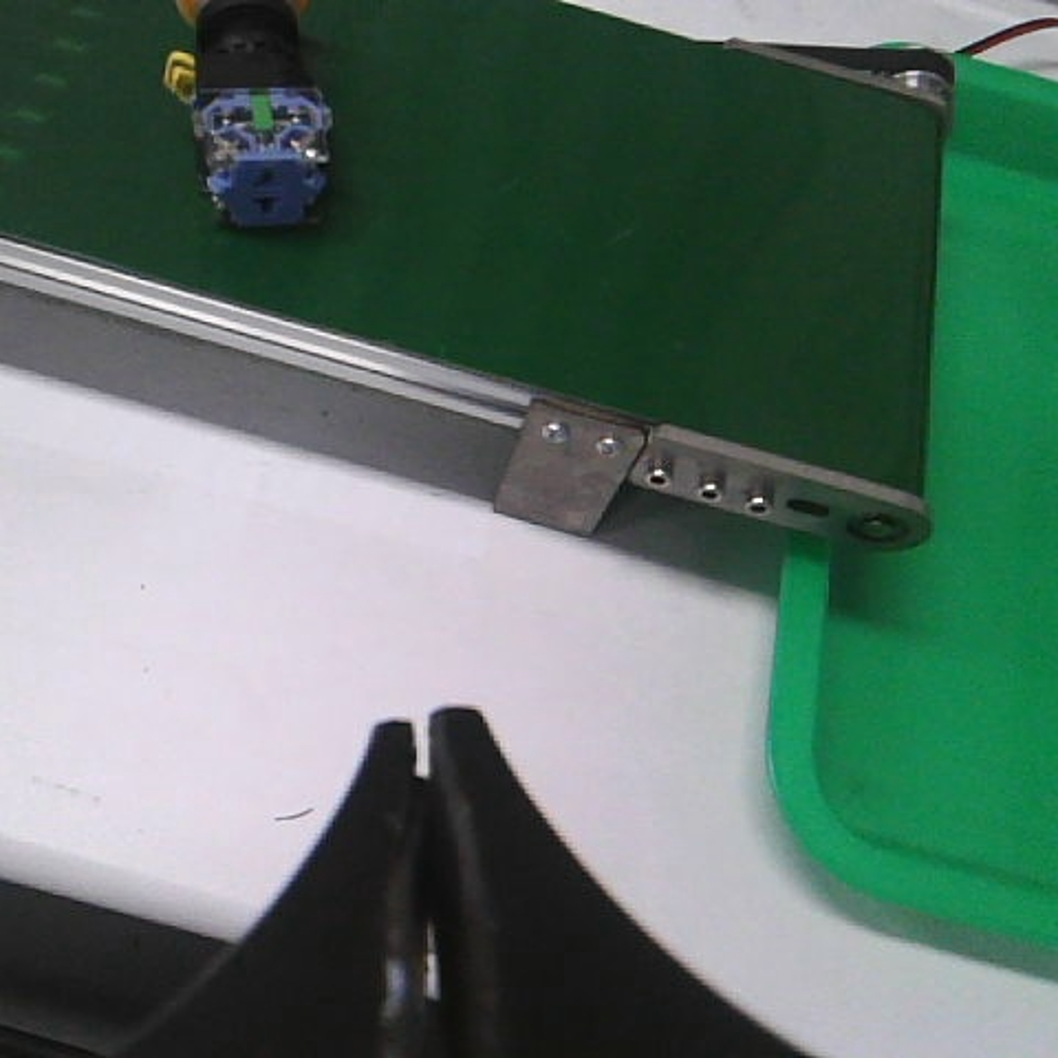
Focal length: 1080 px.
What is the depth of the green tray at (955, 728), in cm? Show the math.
True size ≈ 25.0 cm
Edges: (947, 117), (947, 920)
Size in the image = 920 - 117 = 803 px
Depth = focal length × true size / size in the image = 1080 × 25.0 / 803 = 33.6 cm
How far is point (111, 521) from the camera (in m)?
0.340
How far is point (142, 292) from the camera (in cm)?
30.2
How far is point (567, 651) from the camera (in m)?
0.340
